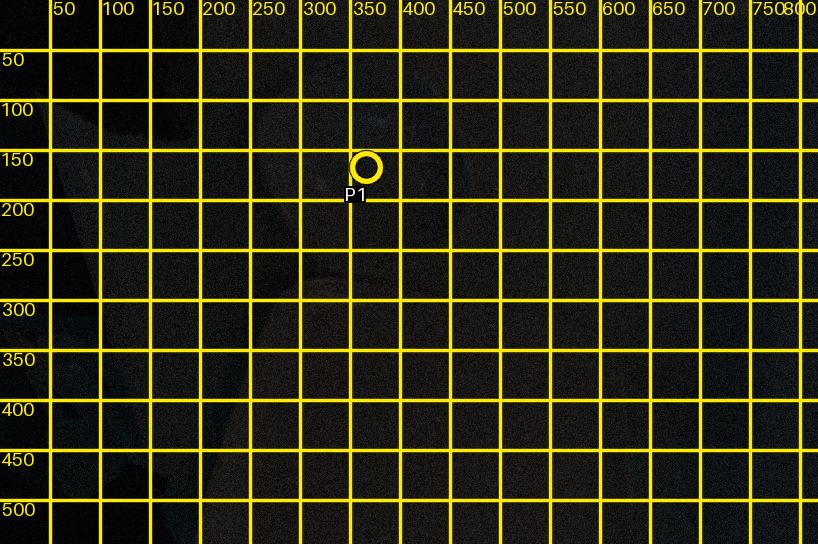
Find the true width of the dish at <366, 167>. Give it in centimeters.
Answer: It's about 12.6cm across.
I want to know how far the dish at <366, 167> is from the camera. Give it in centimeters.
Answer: Around 44.3cm.
